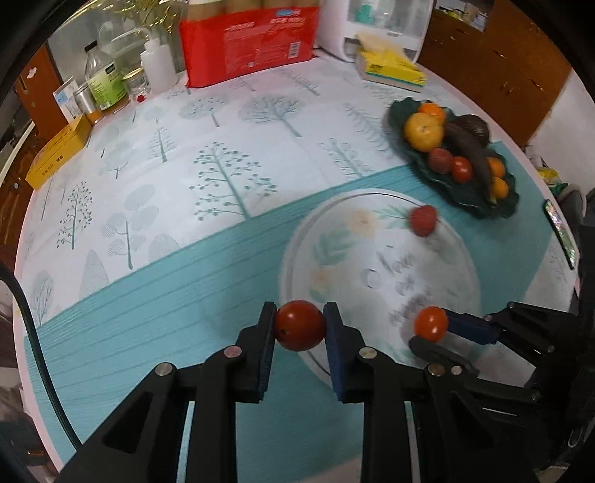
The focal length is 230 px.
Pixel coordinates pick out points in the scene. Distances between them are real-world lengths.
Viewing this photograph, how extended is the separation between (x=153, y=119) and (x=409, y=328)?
0.450 meters

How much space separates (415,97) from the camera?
334 millimetres

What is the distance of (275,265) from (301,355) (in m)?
0.075

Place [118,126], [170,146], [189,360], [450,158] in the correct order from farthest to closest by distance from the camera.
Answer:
[118,126]
[170,146]
[450,158]
[189,360]

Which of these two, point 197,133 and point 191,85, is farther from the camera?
point 191,85

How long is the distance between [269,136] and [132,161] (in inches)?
7.55

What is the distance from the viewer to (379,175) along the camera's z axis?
0.232 meters

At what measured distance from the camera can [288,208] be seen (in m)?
0.208

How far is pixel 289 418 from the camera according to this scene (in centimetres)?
13.7

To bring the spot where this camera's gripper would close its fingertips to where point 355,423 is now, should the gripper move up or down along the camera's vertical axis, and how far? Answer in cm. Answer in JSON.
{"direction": "down", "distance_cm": 9.8}

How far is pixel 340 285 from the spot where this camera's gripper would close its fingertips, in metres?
0.062

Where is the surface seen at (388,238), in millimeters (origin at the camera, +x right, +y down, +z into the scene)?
(86, -12, 200)

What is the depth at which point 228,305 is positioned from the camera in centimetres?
17.0

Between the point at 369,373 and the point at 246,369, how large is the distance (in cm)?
4.2

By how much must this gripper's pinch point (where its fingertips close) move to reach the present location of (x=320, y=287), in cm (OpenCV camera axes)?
(1.9, -0.7, 4.9)

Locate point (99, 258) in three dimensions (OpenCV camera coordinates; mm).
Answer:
(-213, 7, 179)

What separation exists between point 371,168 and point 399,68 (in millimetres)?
296

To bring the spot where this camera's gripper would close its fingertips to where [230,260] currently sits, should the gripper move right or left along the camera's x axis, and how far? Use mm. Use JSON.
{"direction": "left", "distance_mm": 55}

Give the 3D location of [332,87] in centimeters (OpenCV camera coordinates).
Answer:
(6.3, -28.3, 31.7)

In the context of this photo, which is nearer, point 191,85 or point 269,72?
point 191,85

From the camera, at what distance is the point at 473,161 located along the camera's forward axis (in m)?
0.206

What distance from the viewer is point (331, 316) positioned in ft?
0.335

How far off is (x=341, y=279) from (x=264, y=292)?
63 mm

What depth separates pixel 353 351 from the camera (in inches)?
3.02

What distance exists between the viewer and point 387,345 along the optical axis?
0.528 feet

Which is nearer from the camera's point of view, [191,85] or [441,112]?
[441,112]

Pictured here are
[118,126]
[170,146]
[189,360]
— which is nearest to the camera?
[189,360]
